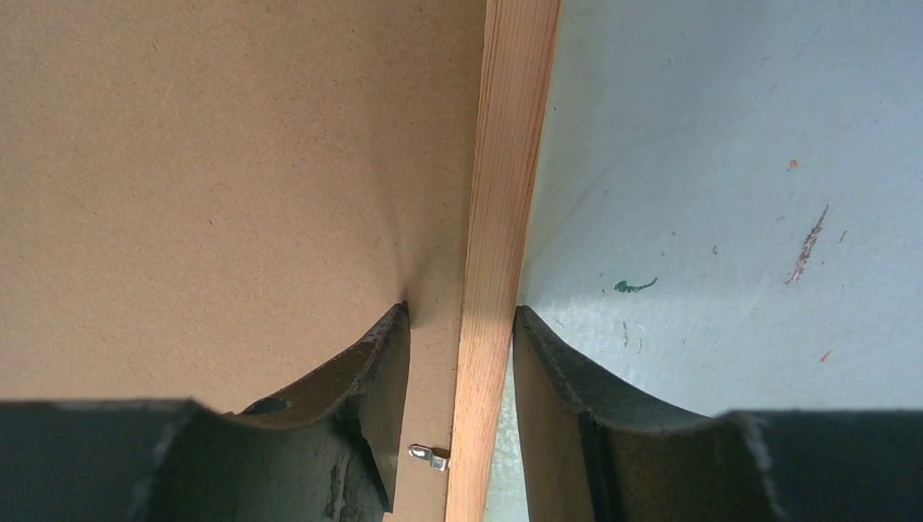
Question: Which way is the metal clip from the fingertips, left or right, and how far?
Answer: 1.7 cm left

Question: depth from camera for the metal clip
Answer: 19.4 cm

